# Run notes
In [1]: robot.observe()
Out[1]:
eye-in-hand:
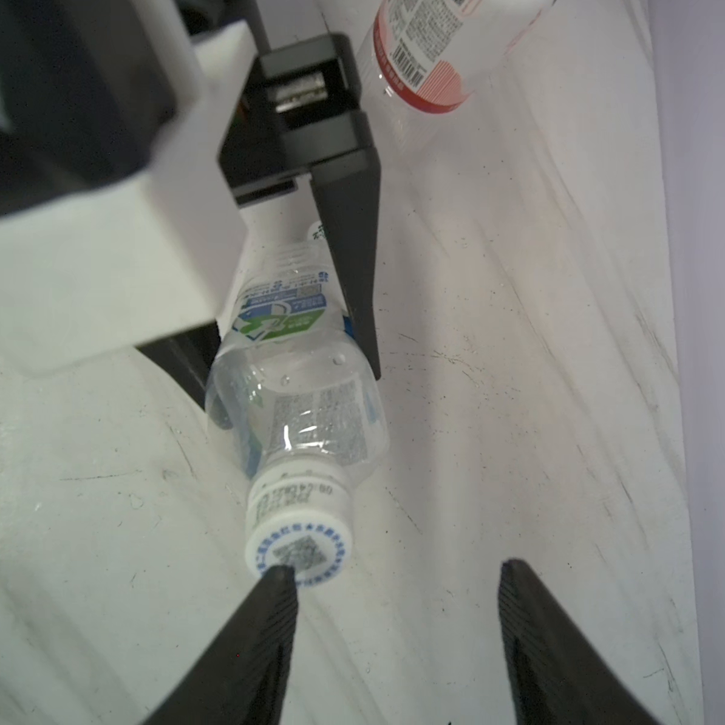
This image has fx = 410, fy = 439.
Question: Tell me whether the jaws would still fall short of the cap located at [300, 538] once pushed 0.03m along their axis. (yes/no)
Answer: No

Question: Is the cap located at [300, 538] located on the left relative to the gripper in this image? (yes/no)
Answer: Yes

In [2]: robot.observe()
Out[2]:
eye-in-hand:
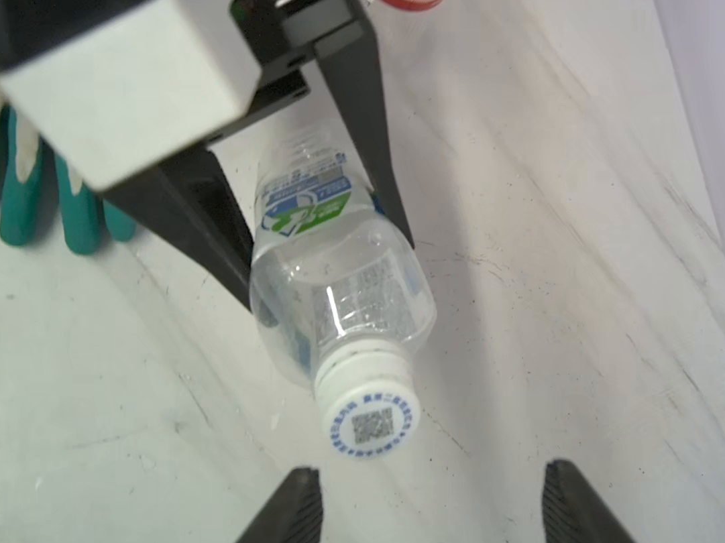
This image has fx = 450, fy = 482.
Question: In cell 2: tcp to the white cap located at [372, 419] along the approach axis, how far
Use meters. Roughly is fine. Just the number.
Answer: 0.03

